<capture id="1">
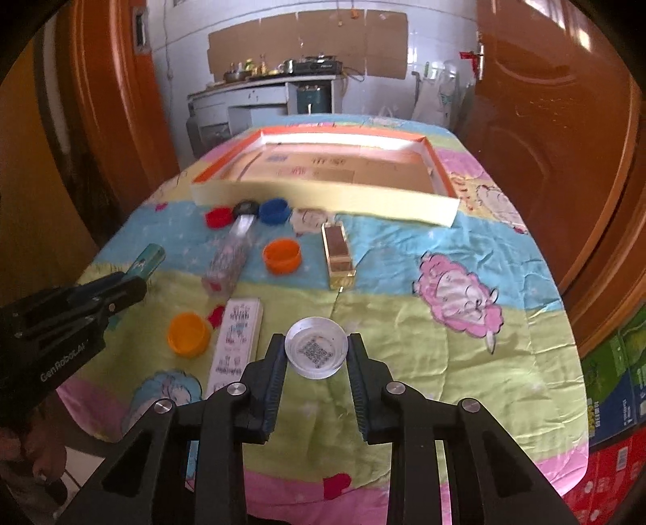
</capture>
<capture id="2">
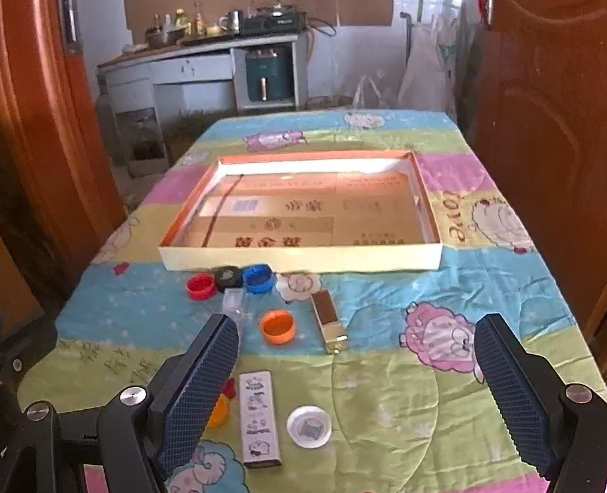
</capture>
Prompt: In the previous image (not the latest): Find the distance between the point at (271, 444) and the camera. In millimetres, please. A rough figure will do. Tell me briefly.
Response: Looks like 109 millimeters.

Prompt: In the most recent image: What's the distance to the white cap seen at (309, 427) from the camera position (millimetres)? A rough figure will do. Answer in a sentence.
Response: It's roughly 243 millimeters from the lens.

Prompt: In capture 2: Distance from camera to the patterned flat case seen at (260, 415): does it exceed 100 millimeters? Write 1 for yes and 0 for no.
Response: 1

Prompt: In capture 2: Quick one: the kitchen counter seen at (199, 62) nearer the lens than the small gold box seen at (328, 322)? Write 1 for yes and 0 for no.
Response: 0

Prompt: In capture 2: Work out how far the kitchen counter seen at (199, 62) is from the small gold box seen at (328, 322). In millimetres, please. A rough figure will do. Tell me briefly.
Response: Looks like 1811 millimeters.

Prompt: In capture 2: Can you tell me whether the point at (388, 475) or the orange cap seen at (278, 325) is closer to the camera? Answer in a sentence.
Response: The point at (388, 475) is in front.

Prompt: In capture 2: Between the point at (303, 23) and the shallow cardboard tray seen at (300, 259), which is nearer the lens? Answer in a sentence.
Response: The shallow cardboard tray seen at (300, 259) is nearer the lens.

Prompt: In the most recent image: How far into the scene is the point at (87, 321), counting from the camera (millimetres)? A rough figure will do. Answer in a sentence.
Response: That's 342 millimeters.

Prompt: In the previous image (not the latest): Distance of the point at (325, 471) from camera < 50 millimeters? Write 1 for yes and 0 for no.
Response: 0

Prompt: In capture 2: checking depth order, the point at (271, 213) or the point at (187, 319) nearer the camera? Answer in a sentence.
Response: The nearer one is the point at (187, 319).

